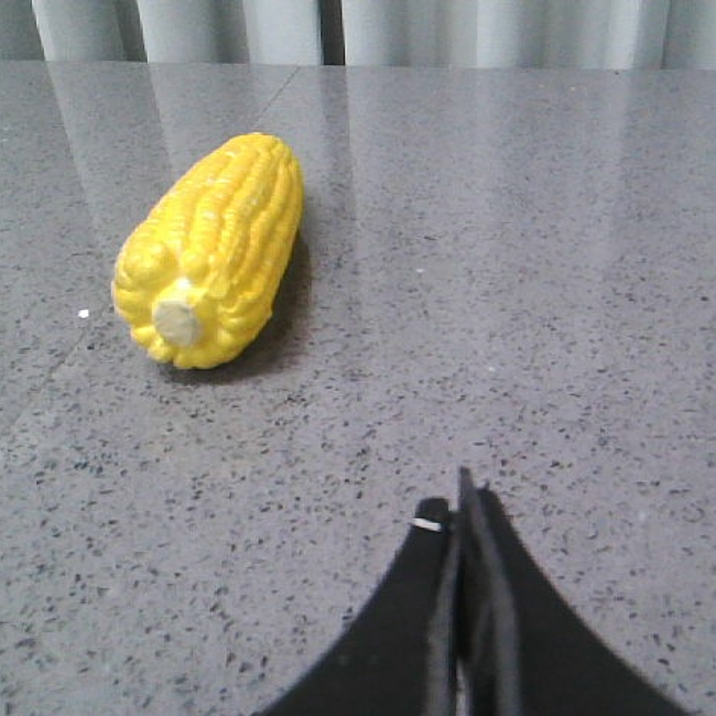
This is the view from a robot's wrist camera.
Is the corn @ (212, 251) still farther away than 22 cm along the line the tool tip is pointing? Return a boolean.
False

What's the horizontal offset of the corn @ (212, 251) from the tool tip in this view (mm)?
78 mm left

